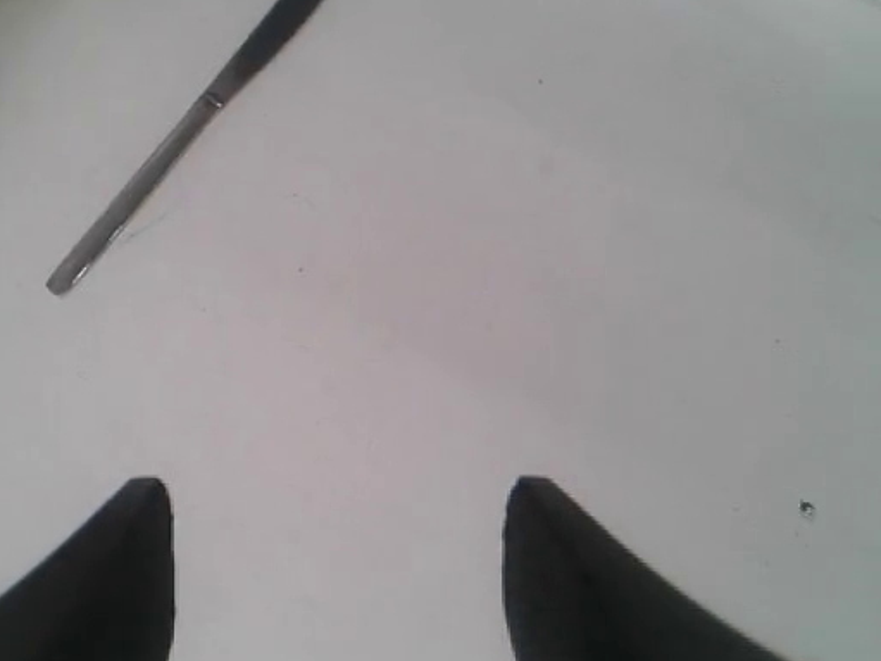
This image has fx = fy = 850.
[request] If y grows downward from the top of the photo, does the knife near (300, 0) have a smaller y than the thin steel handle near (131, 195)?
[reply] Yes.
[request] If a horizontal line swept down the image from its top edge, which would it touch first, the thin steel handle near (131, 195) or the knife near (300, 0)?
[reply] The knife.
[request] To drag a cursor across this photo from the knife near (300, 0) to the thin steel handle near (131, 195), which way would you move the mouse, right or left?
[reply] Left.
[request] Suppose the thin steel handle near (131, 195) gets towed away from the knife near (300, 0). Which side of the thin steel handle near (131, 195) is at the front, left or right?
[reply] Left.
